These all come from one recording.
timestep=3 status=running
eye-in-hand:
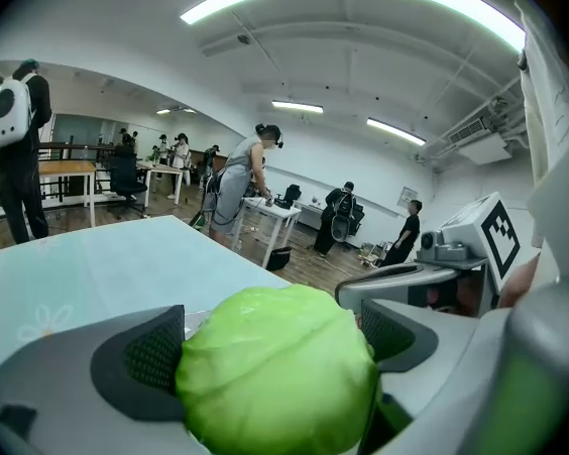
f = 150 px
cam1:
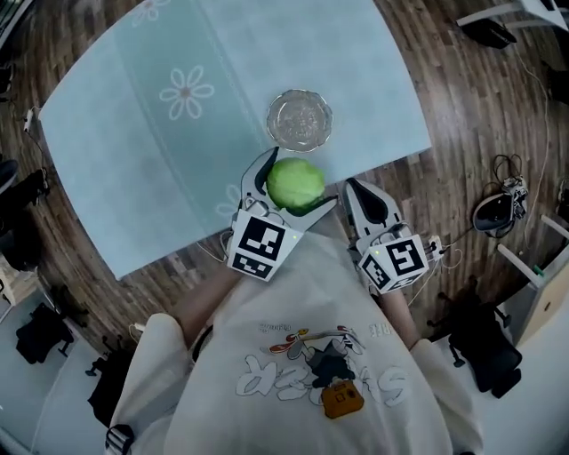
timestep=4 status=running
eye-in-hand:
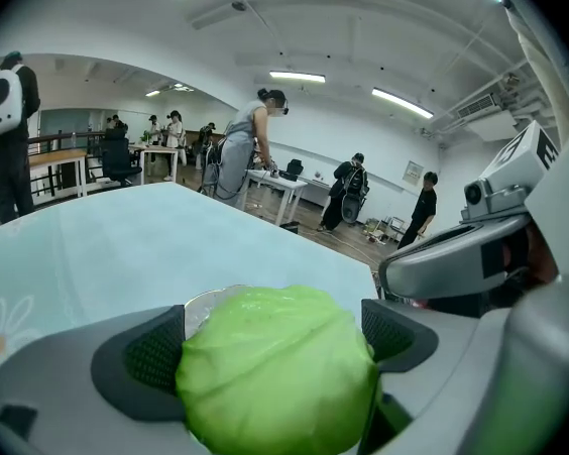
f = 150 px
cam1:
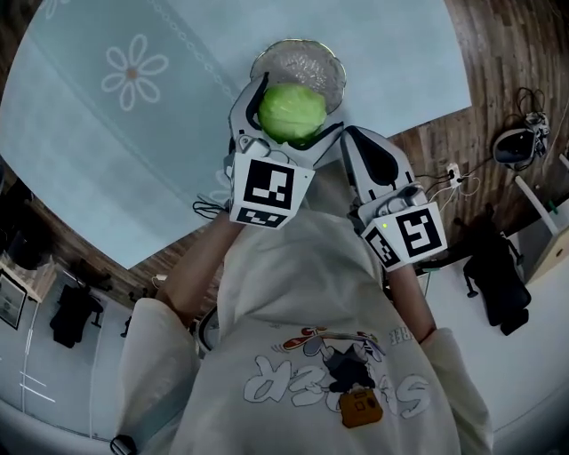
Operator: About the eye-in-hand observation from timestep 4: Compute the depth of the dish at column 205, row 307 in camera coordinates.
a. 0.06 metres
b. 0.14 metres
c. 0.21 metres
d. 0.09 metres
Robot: b. 0.14 metres
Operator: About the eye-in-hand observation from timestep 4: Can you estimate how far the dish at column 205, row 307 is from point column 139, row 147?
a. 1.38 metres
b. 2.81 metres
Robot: b. 2.81 metres
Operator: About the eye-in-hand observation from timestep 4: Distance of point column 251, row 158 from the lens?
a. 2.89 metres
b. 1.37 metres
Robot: b. 1.37 metres
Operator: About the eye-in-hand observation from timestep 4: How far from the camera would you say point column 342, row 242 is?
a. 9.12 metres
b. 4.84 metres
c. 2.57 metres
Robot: c. 2.57 metres
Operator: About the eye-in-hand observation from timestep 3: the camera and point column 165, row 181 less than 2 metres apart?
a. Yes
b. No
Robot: b. No
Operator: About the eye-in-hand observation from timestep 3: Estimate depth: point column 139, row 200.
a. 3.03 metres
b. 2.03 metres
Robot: b. 2.03 metres
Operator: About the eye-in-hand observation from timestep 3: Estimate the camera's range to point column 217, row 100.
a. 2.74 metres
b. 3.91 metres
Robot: a. 2.74 metres
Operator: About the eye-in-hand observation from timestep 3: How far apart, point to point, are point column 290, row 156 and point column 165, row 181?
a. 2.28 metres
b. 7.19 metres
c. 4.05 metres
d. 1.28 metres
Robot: c. 4.05 metres
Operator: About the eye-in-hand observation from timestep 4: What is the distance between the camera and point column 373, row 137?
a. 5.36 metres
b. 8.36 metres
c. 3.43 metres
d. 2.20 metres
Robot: c. 3.43 metres
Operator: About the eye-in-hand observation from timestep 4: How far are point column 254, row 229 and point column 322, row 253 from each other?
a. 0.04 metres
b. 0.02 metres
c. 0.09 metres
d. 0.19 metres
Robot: d. 0.19 metres
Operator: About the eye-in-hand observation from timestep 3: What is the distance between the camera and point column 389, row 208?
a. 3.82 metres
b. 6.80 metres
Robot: a. 3.82 metres
